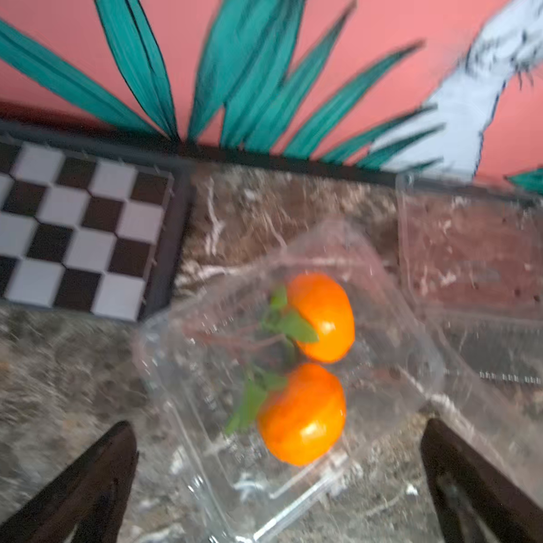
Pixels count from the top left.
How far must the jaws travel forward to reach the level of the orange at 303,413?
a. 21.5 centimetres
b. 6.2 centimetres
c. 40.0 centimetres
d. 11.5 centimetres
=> b
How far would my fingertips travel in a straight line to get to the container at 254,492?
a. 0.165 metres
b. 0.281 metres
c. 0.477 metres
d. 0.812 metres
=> a
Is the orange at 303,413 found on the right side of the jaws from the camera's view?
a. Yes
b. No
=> a
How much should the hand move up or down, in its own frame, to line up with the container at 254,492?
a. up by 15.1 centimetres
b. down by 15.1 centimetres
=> b
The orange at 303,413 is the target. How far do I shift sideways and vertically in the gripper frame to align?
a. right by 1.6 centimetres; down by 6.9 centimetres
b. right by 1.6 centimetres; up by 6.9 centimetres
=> a
